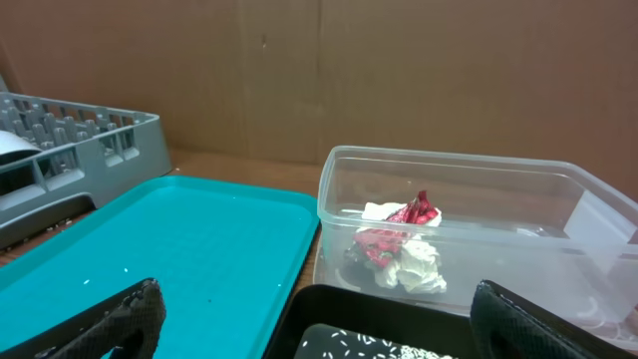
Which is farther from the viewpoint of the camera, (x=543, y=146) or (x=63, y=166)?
(x=543, y=146)

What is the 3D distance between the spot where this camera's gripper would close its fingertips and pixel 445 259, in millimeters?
234

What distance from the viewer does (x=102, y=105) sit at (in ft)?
2.38

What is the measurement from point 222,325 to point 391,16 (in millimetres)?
489

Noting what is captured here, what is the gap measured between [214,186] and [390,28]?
0.38 meters

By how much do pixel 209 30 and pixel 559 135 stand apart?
627 millimetres

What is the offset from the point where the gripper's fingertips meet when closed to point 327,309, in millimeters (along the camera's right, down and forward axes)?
(11, 86, 203)

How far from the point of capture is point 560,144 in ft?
1.73

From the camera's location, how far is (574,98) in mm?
494

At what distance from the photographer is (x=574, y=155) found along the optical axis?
528 millimetres

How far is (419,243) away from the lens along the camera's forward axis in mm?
290

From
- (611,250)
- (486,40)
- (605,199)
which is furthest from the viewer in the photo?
(486,40)

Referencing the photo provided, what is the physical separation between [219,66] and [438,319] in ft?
1.82

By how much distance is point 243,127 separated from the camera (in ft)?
2.15

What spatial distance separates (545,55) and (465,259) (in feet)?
1.25

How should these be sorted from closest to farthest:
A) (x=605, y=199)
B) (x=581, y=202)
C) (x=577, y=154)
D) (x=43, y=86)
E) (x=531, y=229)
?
(x=605, y=199), (x=581, y=202), (x=531, y=229), (x=577, y=154), (x=43, y=86)

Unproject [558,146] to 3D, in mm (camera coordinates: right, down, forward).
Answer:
(401, -53, 528)

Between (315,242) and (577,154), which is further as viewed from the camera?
(577,154)

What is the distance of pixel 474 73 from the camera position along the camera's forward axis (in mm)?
513

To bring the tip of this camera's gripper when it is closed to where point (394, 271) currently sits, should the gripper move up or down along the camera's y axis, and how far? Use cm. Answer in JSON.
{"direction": "down", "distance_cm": 5.5}

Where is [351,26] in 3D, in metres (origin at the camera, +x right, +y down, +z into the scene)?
(0.058, -0.248, 0.527)

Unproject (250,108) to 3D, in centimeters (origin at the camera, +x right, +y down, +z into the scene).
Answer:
(-12.8, -13.7, 63.3)

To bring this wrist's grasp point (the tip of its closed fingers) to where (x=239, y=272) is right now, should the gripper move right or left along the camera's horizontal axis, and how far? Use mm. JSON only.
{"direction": "left", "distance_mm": 85}

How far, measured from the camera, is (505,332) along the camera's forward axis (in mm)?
79

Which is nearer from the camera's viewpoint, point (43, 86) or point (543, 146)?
point (543, 146)

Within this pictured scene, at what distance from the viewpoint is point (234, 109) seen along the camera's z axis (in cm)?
64.3

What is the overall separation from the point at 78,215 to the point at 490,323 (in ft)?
1.78
